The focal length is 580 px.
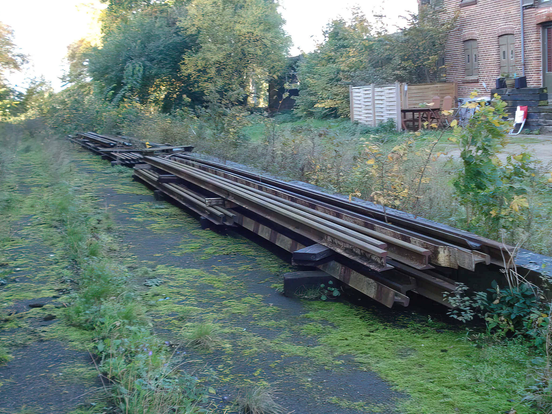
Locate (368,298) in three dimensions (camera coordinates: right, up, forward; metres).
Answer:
(0.90, -0.90, 5.64)

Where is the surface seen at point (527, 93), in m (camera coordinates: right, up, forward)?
(8.74, 3.96, 20.09)

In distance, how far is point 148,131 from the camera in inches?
763

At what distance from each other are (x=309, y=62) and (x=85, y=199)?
2172cm

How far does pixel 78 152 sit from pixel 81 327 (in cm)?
1748

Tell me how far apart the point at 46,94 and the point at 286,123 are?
53.8 ft

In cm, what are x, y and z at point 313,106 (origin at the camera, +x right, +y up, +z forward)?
(201, 534, 3106)

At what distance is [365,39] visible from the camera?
2535 cm

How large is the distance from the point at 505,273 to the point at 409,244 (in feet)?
2.78

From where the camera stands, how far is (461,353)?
4375 millimetres

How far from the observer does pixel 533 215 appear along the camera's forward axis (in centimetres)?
573

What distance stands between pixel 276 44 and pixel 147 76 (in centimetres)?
611

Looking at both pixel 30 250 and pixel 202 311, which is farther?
pixel 30 250

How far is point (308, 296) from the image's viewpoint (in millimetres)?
5767

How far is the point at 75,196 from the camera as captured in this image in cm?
1123

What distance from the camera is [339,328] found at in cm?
498

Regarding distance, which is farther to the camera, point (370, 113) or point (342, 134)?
point (370, 113)

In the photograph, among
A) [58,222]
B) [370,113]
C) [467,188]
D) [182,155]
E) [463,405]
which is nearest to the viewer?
[463,405]

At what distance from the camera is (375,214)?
6.47 m

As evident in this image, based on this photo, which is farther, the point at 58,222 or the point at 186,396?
the point at 58,222

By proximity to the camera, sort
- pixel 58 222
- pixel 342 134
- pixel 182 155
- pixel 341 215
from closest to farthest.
pixel 341 215, pixel 58 222, pixel 182 155, pixel 342 134

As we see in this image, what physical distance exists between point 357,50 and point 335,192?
1896 cm

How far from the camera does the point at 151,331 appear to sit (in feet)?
15.8
